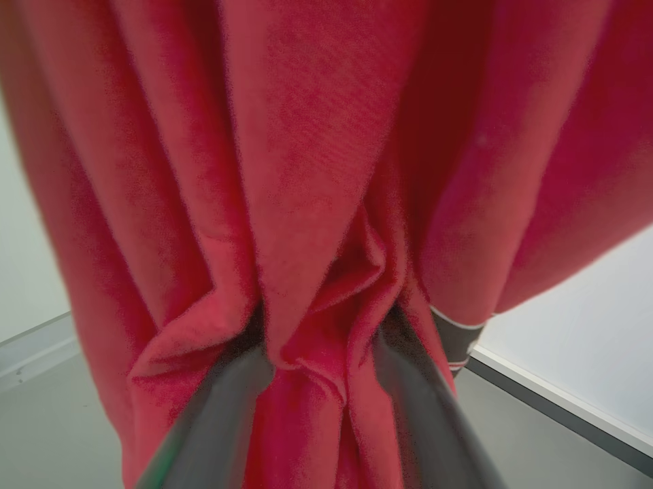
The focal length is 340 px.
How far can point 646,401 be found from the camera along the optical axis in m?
0.45

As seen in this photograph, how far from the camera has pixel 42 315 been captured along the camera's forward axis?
0.54 metres

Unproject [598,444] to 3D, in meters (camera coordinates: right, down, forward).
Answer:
(0.448, 0.327, 0.495)

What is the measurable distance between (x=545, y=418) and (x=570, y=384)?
7.7 centimetres

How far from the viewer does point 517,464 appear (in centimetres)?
48.2

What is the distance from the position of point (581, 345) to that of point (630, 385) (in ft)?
0.28

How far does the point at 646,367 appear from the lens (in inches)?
17.19

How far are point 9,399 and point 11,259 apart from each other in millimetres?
223

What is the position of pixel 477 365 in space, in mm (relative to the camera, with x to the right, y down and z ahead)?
(306, 246, 651)

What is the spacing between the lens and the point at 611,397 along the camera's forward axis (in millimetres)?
485

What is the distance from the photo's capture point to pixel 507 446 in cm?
50.9

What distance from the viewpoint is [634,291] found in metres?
0.42

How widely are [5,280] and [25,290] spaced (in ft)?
0.11

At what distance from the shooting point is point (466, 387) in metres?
0.61

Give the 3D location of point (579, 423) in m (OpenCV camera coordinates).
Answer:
(0.436, 0.308, 0.529)

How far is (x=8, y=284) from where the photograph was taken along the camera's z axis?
503mm
